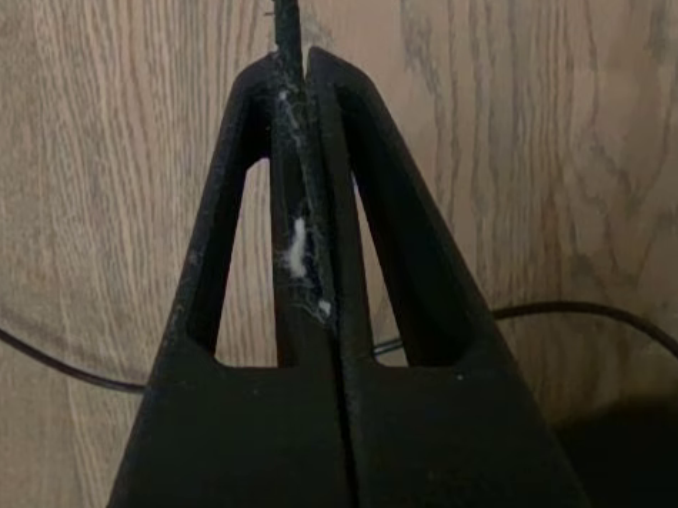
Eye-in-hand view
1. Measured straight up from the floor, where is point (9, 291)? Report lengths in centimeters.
0.0 centimeters
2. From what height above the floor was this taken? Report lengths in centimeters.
45.6 centimeters
